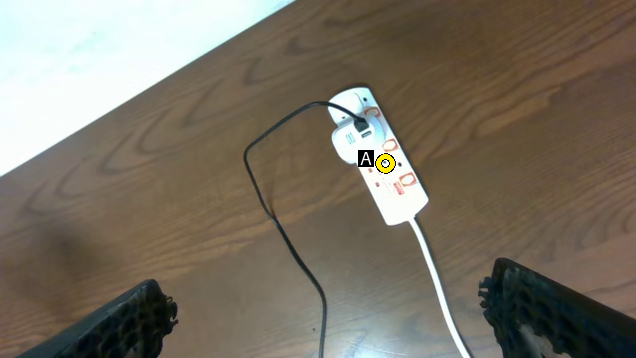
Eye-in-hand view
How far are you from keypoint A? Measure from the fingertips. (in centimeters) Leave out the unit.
37.2
